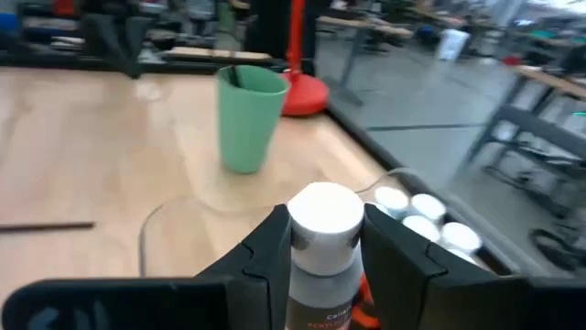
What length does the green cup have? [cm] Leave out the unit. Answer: 14.1
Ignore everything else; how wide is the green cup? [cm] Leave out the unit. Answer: 7.5
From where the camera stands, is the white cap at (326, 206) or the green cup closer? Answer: white cap
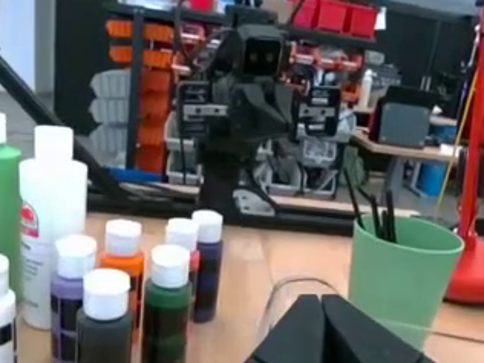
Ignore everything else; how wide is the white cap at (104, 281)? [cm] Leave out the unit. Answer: 2.5
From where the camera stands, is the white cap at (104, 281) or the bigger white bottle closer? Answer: white cap
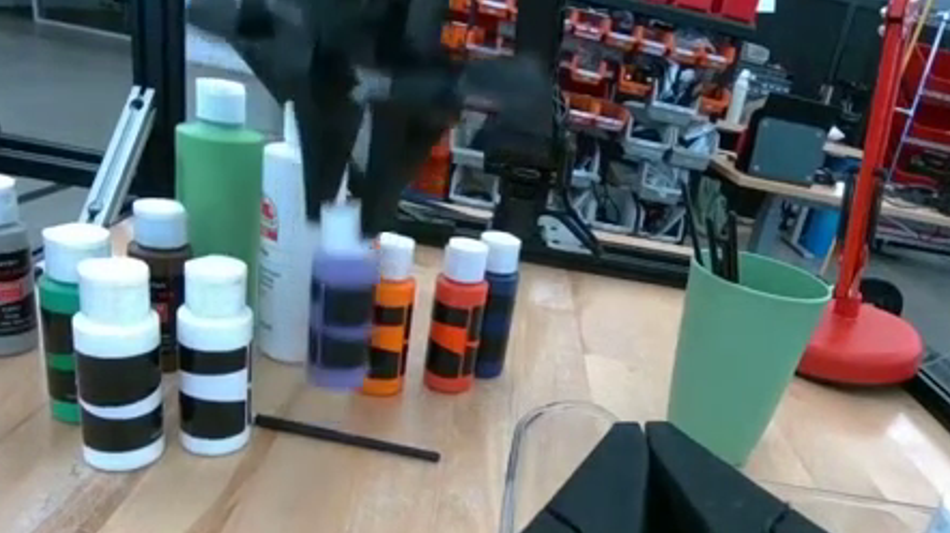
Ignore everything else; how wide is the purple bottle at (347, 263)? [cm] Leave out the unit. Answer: 3.1
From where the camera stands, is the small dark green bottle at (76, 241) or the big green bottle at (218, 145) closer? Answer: small dark green bottle
